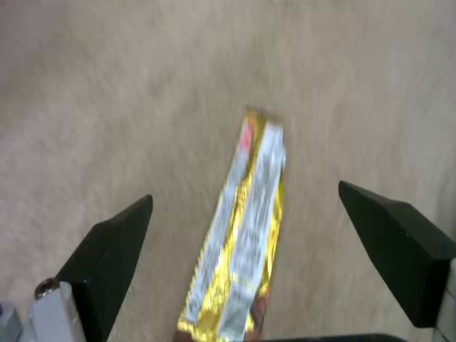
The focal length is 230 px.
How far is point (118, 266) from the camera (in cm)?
8.9
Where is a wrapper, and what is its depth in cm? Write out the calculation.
Location: (228, 292)
Edge pixels: (211, 224), (276, 245)
Size in pixels = √((276 − 211)² + (245 − 224)²) = 68 px
True size ≈ 6.4 cm
Distance = focal length × true size / size in pixels = 230 × 6.4 / 68 = 21.6 cm
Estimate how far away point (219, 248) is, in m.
0.213
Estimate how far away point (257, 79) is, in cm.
29.4
